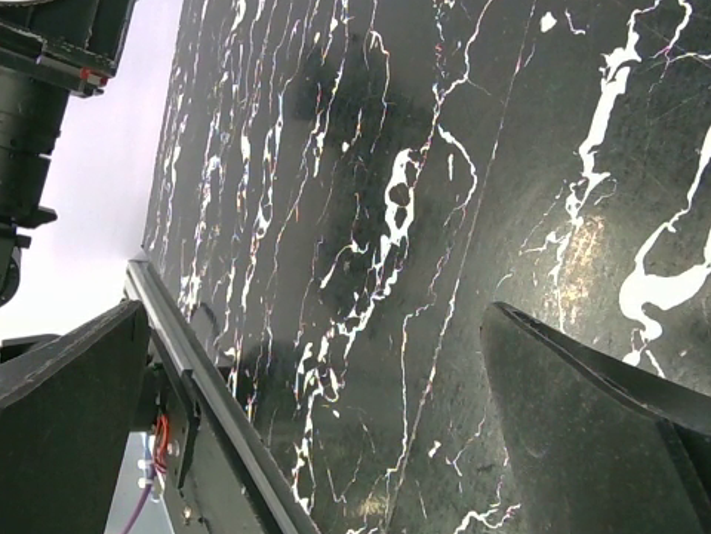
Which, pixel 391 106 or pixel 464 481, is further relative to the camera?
pixel 391 106

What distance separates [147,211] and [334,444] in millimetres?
603

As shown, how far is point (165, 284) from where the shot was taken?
63.0 centimetres

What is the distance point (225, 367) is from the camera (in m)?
0.447

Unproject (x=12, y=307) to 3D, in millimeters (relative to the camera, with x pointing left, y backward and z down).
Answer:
(467, -762, 56)

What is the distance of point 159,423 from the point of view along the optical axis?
54.3 cm

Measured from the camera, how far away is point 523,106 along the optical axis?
8.28 inches

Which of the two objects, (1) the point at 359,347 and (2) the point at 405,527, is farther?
(1) the point at 359,347

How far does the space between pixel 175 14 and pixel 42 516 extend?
0.769 metres

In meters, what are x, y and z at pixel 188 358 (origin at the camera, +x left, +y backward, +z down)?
(0.154, -0.530, 0.084)

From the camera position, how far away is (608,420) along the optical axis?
90 millimetres

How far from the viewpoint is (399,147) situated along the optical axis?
0.274 meters

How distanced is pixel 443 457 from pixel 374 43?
20.4 cm

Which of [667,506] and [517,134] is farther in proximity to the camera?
[517,134]

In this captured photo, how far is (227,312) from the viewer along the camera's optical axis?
1.488 ft

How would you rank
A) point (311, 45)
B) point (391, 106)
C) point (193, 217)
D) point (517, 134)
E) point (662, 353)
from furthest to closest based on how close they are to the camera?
point (193, 217), point (311, 45), point (391, 106), point (517, 134), point (662, 353)

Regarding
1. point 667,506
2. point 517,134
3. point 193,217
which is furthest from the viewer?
point 193,217

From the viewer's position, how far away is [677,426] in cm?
7.5

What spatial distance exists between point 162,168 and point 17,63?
1.030 ft

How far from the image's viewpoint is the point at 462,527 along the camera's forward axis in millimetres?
220

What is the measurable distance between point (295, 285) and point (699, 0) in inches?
9.86

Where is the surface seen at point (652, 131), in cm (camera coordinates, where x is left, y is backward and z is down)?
(-8.5, -16.8, -3.9)

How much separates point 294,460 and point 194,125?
1.242 feet
